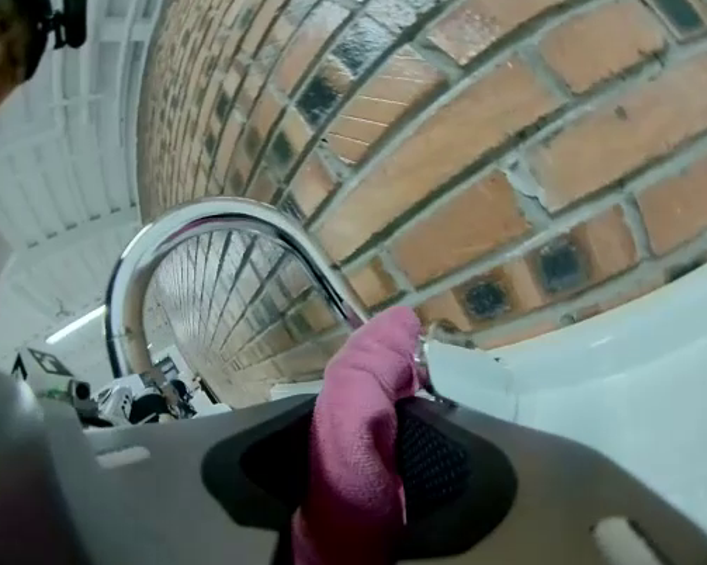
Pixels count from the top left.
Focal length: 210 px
In this image, the depth of the surface at (x=301, y=253) is roughly 5.6 inches.
Measured point to point, the surface at (x=293, y=241) and the surface at (x=295, y=158) are 5.3 inches apart.
The estimated depth of the surface at (x=416, y=149) from the camera is 5.7 inches.
The surface at (x=416, y=149) lies at a distance from the surface at (x=529, y=395) of about 8.2 inches.
Looking through the camera, the surface at (x=529, y=395) is about 4.8 inches away.
Comparing the surface at (x=460, y=323) and the surface at (x=487, y=239), the smaller distance from the camera belongs to the surface at (x=487, y=239).
